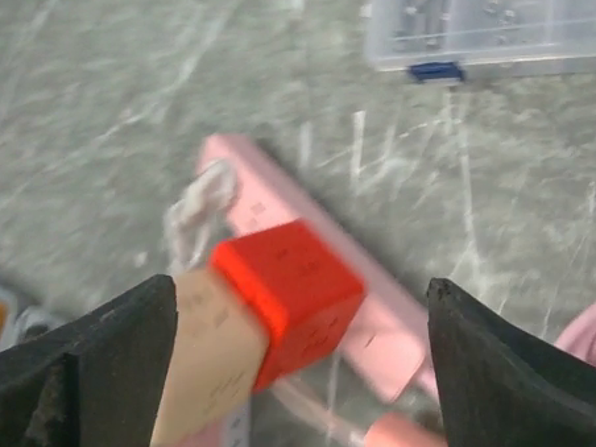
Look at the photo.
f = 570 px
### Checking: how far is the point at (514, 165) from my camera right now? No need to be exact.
0.31m.

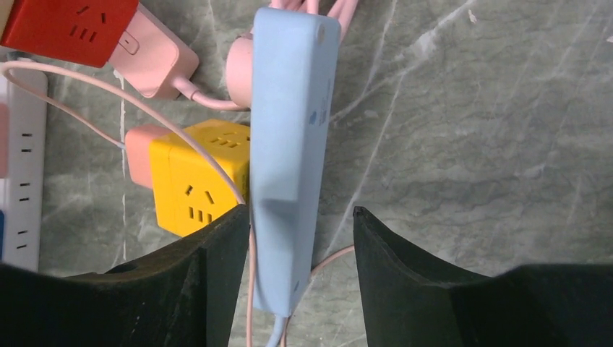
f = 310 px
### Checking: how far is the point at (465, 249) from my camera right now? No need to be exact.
0.20m.

